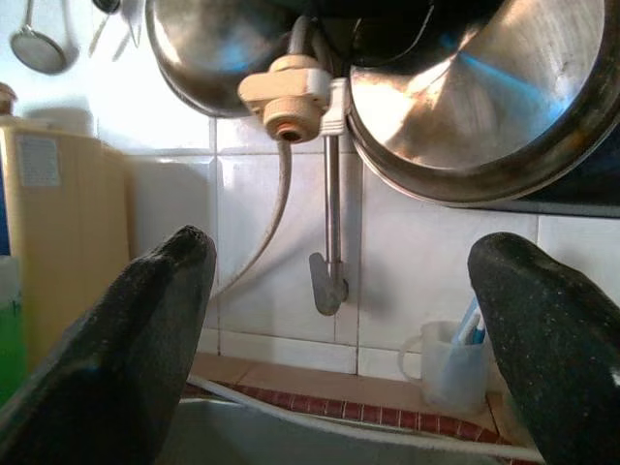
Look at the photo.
How far is the tap at (327, 232) from where the picture was taken? Answer in centimeters. Round it. Tell me briefly.
Answer:
Estimated at 44cm.
Let me know how far beyond the surface at (253, 97) the surface at (489, 176) sits along the viewing direction. Answer in centimeters. Round it. Tell me briefly.
Answer:
Just about 9cm.
What distance is the surface at (299, 56) from the camera at? Answer in centimeters. Round it. Tell me briefly.
Answer:
27cm.
